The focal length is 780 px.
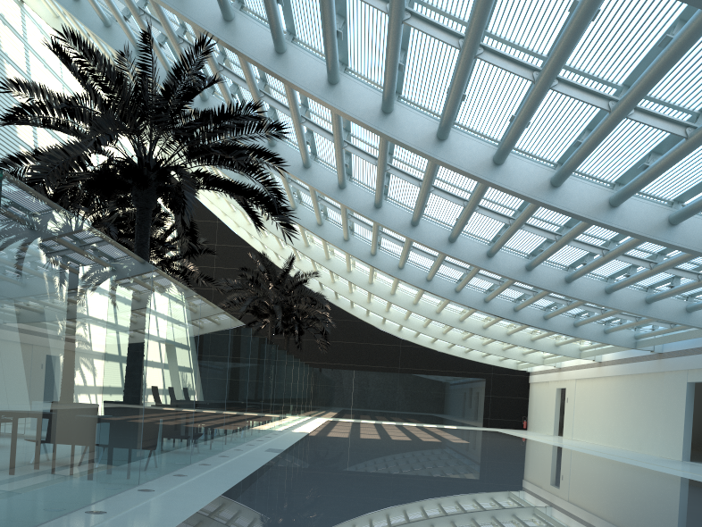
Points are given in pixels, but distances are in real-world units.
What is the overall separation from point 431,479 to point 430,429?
23.6 meters

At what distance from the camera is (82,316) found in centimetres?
713

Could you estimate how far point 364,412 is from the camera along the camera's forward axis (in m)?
41.0

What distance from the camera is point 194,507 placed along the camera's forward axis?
25.8 ft

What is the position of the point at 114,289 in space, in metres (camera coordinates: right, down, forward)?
(-2.42, 0.27, 8.04)

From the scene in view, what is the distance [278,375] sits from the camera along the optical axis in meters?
23.9

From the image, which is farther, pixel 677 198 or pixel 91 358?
pixel 677 198

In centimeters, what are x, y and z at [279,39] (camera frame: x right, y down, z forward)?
(-108, -330, 1242)

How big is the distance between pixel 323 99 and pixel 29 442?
8.09 meters

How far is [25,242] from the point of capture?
5.94 m

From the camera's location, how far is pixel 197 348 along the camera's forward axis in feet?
39.8

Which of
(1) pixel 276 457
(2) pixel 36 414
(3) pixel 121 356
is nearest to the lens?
(2) pixel 36 414

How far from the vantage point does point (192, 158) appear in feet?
41.1

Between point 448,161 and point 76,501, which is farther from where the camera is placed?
point 448,161

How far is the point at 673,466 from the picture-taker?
18971 mm

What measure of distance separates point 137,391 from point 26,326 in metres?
3.14

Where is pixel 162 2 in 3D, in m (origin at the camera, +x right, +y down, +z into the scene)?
(-2.97, -4.03, 13.08)

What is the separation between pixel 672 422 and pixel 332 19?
17235mm

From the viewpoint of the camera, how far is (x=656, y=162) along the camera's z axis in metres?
10.6

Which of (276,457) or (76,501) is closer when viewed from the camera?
(76,501)

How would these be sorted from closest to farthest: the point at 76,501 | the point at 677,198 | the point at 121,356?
the point at 76,501, the point at 121,356, the point at 677,198

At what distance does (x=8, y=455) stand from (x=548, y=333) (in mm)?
23785

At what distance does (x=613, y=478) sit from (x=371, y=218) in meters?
7.96
